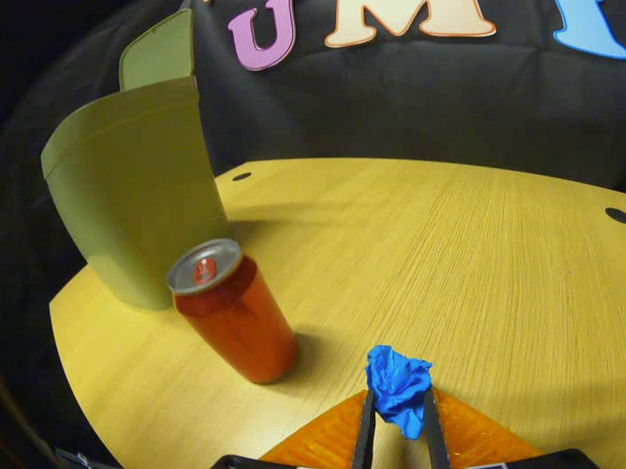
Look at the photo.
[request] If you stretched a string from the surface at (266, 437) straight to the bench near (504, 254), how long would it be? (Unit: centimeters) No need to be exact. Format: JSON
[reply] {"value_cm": 32}
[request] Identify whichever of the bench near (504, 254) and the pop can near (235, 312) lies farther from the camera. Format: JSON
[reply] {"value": "bench"}
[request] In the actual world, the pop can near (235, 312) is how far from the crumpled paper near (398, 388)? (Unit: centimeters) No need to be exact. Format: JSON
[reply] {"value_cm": 11}
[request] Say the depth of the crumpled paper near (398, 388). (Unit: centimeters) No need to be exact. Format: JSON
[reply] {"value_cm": 12}
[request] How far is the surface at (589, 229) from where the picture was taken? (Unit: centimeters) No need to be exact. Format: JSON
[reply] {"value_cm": 26}
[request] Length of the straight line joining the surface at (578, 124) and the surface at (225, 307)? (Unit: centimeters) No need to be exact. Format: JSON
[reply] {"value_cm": 65}
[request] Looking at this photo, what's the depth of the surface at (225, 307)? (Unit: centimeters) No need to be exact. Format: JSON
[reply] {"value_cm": 17}
